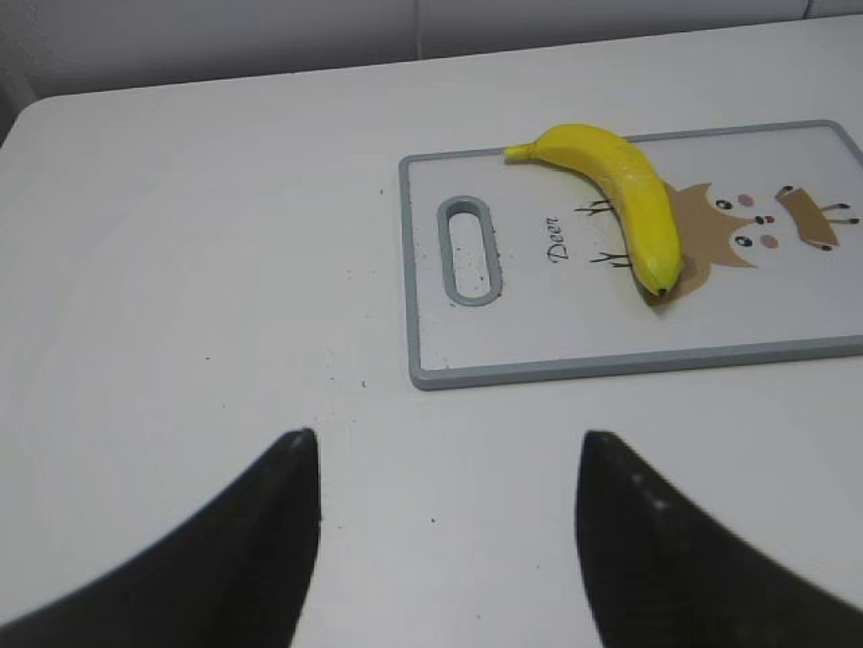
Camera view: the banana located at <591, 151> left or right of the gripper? Right
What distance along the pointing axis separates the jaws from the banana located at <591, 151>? 39.9 centimetres
